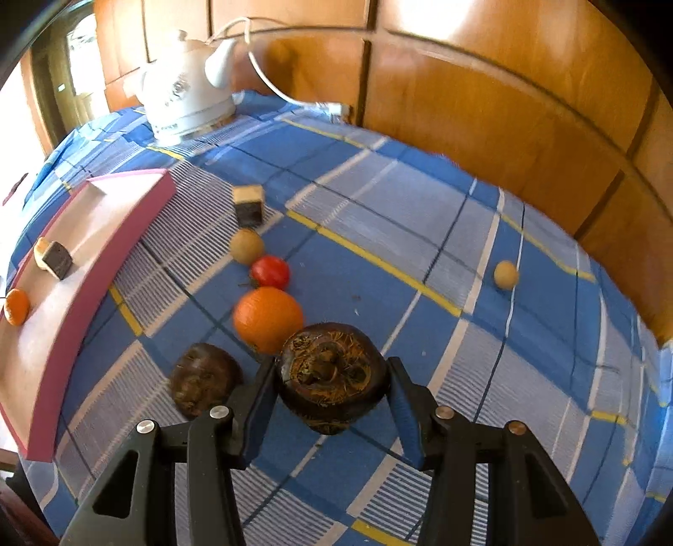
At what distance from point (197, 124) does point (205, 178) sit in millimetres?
158

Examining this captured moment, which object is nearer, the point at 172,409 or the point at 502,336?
the point at 172,409

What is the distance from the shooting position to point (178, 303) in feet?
0.536

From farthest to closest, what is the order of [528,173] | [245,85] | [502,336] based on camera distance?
[245,85] > [528,173] > [502,336]

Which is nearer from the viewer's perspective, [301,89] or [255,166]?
[255,166]

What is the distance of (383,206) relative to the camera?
22.9cm

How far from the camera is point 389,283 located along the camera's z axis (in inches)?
7.29

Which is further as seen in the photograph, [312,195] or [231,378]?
[312,195]

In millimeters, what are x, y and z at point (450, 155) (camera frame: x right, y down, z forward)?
(172, -200, 307)

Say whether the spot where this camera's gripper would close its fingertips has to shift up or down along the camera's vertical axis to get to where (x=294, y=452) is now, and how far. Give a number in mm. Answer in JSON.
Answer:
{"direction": "down", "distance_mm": 51}

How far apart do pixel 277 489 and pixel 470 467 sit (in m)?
0.108

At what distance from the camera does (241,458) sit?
2.46 inches

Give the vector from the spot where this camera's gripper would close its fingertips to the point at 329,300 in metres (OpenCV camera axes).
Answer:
(-0.002, -0.031, 0.046)

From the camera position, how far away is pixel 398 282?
0.186 meters

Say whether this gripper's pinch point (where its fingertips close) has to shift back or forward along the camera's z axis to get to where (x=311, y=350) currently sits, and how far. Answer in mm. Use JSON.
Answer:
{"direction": "back", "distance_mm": 23}

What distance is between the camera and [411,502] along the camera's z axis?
10.7 centimetres

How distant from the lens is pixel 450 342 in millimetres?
163

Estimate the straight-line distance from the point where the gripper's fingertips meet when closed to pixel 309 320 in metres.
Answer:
0.045

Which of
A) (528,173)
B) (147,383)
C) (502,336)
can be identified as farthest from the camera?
(528,173)

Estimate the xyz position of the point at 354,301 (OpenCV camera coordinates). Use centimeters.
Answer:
(1.6, 0.5, 17.6)

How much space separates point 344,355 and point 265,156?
25.5 centimetres

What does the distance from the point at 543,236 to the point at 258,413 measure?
13.65 inches

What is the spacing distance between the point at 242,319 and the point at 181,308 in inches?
2.56

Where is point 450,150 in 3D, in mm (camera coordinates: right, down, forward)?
(171, -206, 302)

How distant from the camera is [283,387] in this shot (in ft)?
0.333

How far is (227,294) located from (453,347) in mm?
161

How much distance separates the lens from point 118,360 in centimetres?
13.3
